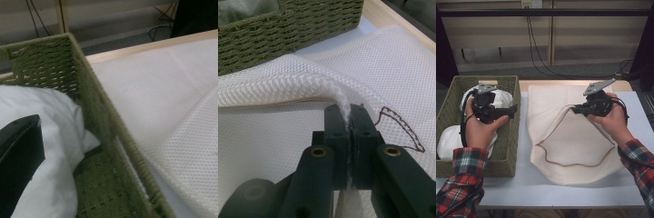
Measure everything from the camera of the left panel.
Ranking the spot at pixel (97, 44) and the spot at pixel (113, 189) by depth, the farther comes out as the spot at pixel (97, 44).
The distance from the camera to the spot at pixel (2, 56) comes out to 258mm.
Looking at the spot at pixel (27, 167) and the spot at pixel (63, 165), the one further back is the spot at pixel (63, 165).
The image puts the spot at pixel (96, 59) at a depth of 447mm.
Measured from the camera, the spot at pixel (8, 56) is 261mm away.
